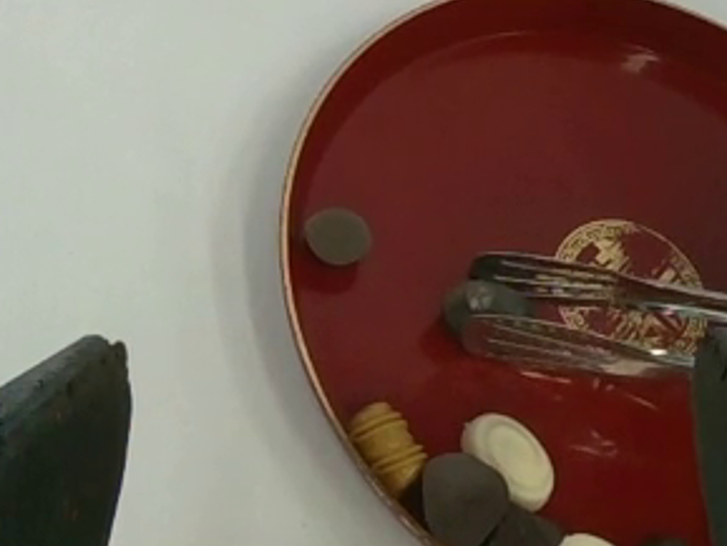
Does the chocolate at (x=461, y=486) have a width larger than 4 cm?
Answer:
no
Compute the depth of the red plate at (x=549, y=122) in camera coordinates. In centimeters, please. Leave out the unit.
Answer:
49.0
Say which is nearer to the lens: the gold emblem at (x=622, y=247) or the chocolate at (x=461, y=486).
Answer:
chocolate
